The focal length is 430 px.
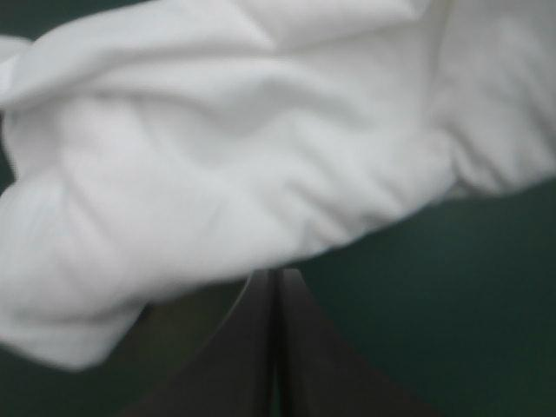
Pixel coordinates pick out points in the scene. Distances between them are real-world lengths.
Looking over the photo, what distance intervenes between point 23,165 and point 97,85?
0.173 ft

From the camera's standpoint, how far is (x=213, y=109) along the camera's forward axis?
0.625 feet

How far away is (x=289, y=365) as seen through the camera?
2.94 inches

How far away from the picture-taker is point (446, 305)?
0.20m

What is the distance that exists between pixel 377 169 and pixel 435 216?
3.6cm

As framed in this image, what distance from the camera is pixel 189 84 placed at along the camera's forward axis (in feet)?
0.62

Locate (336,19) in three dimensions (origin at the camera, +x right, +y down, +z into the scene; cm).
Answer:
(2.6, -7.1, 18.3)

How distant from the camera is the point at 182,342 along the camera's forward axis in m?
0.22

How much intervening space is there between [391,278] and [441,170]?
0.183ft

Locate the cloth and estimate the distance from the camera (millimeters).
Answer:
(244, 156), 197 millimeters

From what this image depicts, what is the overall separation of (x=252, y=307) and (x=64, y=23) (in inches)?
6.88

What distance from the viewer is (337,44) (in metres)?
0.19

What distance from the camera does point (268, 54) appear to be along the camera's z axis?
189mm

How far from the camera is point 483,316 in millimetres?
201

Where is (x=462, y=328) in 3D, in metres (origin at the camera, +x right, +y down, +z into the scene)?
(0.088, 0.066, 0.203)
